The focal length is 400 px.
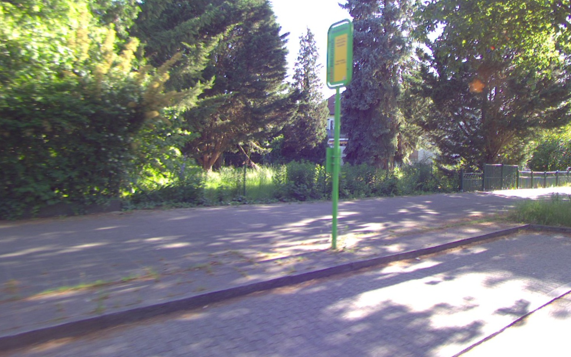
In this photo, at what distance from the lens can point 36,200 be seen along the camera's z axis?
296 inches

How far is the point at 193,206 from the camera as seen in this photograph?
907 cm

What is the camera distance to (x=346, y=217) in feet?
27.8

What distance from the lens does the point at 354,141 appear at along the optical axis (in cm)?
2453

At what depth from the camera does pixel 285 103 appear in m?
24.0

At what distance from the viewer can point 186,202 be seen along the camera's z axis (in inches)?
372

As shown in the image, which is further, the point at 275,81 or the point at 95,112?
the point at 275,81

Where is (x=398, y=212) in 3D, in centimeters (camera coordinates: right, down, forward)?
(268, 76, 939)

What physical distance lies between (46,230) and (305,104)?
70.4 feet

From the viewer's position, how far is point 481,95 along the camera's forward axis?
18115 mm

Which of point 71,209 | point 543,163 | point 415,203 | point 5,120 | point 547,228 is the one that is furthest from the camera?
point 543,163

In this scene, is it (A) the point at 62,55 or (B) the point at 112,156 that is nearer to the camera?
(A) the point at 62,55

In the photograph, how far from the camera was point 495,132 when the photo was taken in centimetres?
1767

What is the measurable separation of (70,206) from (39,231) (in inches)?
62.7

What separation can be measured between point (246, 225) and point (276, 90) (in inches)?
783

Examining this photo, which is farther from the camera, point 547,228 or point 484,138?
point 484,138

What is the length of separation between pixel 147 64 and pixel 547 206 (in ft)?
30.6

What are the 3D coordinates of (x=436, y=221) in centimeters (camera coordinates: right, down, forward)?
(317, 87, 832)

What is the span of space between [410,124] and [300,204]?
1370 cm

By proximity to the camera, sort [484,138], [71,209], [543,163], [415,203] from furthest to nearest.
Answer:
1. [543,163]
2. [484,138]
3. [415,203]
4. [71,209]

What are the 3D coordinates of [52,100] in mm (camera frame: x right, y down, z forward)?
(-3903, -1271, 7065)

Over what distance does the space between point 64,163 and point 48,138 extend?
50 cm

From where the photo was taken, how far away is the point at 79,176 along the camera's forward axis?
795cm
